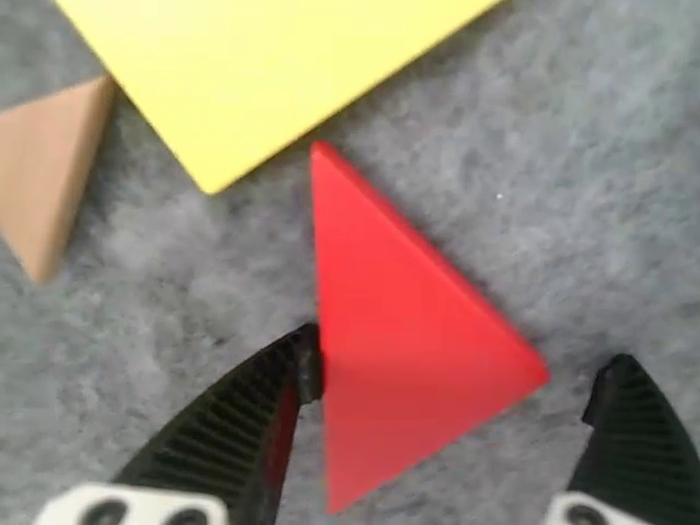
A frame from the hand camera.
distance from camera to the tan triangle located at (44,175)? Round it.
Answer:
Roughly 10 cm from the viewpoint.
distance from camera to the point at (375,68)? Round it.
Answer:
Roughly 9 cm from the viewpoint.
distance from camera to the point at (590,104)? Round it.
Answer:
Roughly 9 cm from the viewpoint.
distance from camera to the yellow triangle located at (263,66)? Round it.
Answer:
Roughly 9 cm from the viewpoint.
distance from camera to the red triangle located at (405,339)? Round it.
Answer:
Roughly 11 cm from the viewpoint.
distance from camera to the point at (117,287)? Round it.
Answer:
Roughly 12 cm from the viewpoint.
